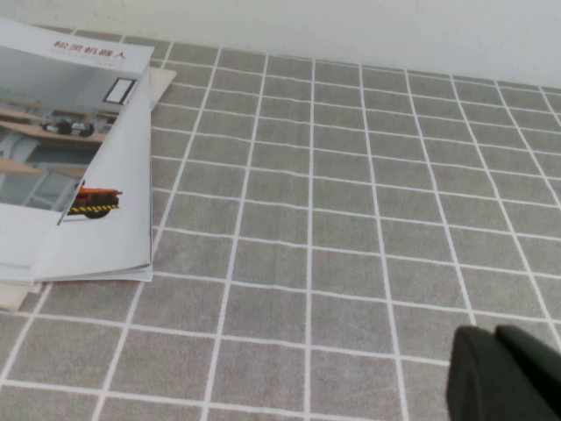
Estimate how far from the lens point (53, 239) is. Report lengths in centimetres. 24.8
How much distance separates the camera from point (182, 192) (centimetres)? 29.6
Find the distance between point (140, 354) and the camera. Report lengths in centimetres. 21.9
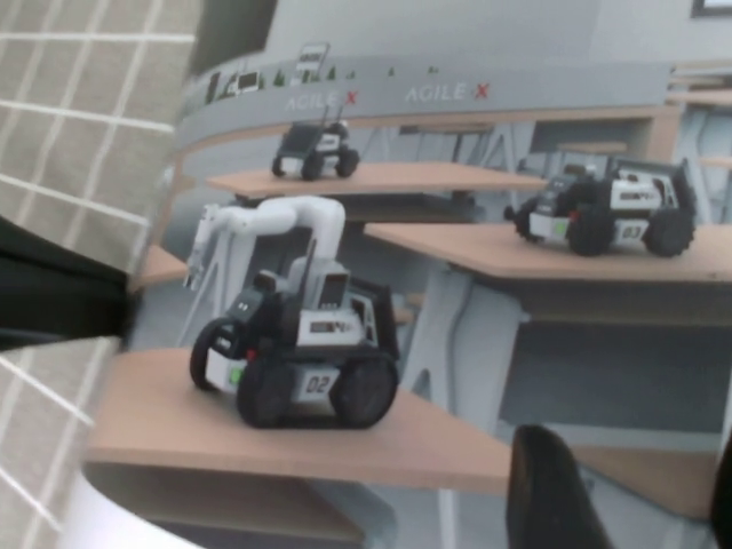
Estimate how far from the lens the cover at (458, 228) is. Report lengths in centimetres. 14.7
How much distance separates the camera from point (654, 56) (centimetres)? 13.2
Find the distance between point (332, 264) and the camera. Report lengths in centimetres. 16.0
